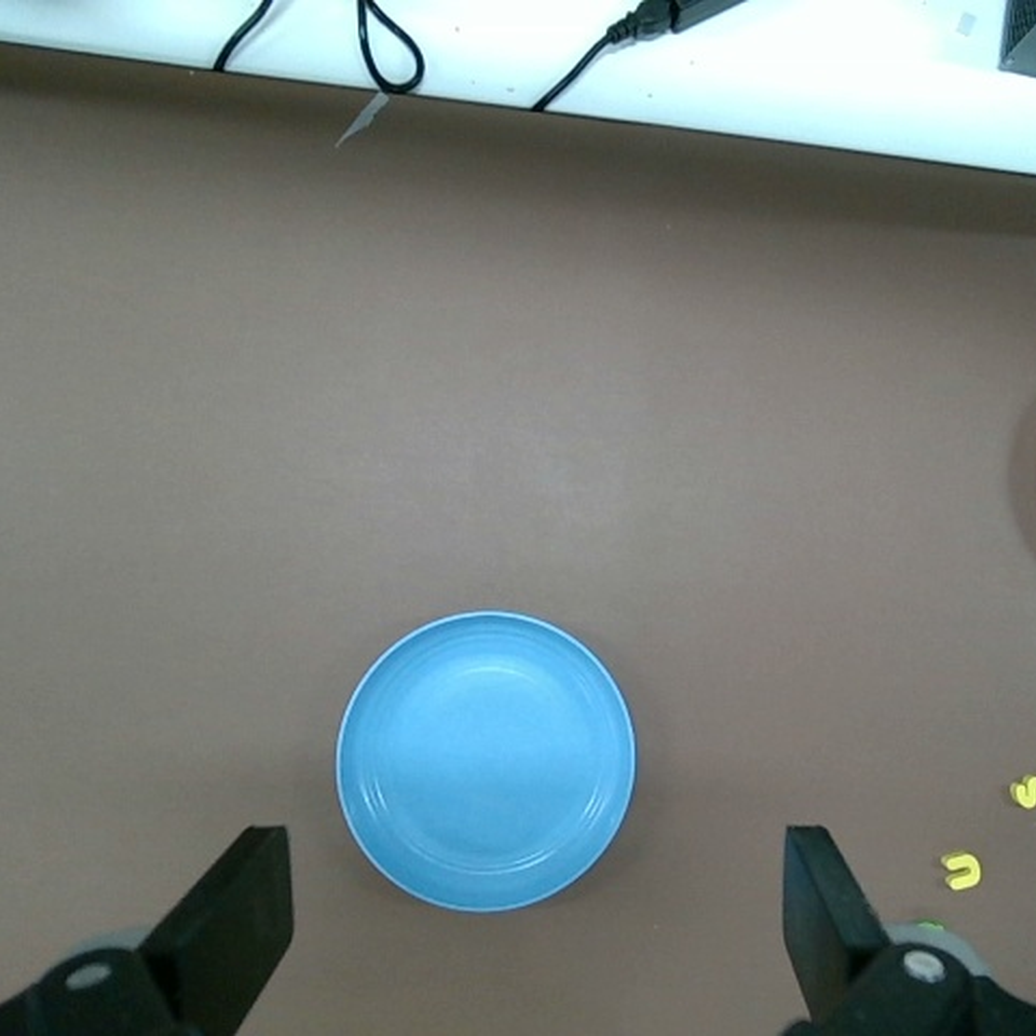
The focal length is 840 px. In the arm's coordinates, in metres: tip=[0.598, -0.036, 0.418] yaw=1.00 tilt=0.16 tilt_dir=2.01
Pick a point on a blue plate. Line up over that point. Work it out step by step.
Blue plate: at (486, 732)
Where the gripper would land: (527, 648)
Gap right in the picture ≈ -0.028 m
Gap up in the picture ≈ -0.057 m
Picture right, in the arm's axes = (cos(yaw), sin(yaw)) = (cos(1.00), sin(1.00)) = (0.540, 0.841)
Picture up, in the arm's axes = (-sin(yaw), cos(yaw)) = (-0.841, 0.540)
Move = gap right × picture right + gap up × picture up = -0.028 × (0.540, 0.841) + (-0.057) × (-0.841, 0.540) = (0.033, -0.054) m
Goal = tip + move = (0.598, -0.036) + (0.033, -0.054) = (0.631, -0.090) m
Length of the move = √(0.033² + (-0.054)²) = 0.063 m
Lined up before the move (within 0.02 m)? 0.063 ≥ 0.02, so no
